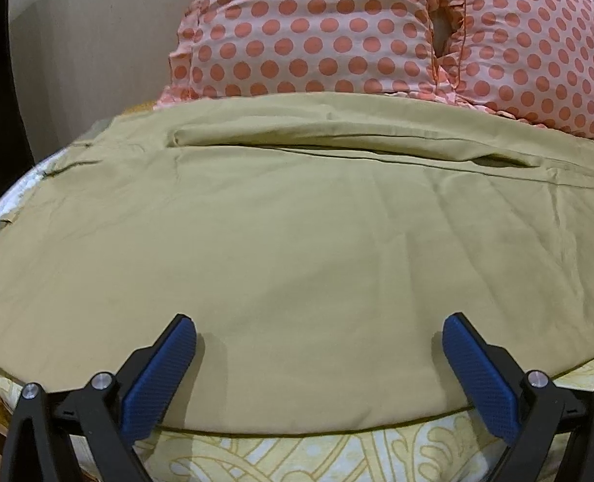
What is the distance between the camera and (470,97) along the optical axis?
39.9cm

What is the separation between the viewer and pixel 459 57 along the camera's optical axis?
0.400m

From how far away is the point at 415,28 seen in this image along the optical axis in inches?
14.42

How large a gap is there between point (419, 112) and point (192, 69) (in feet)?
1.211

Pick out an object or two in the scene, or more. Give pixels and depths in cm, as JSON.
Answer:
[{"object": "yellow patterned sheet", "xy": [322, 467], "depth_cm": 7.8}]

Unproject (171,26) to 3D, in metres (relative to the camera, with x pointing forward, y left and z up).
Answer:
(0.472, 0.277, 0.449)

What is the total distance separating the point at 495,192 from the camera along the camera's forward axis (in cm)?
18.5

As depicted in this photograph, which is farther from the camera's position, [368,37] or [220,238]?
[368,37]

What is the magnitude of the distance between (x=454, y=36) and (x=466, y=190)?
0.437m

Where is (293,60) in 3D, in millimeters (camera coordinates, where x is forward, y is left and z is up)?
(390, 10, 270)

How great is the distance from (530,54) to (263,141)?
47.0 centimetres

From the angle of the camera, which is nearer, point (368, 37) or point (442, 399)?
point (442, 399)

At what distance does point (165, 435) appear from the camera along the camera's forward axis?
0.276ft

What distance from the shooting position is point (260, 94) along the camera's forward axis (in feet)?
1.407

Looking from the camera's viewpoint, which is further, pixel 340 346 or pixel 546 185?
pixel 546 185

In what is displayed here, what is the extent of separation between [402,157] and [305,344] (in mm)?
180

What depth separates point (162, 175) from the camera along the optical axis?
0.688 feet

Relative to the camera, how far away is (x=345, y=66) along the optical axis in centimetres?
38.6
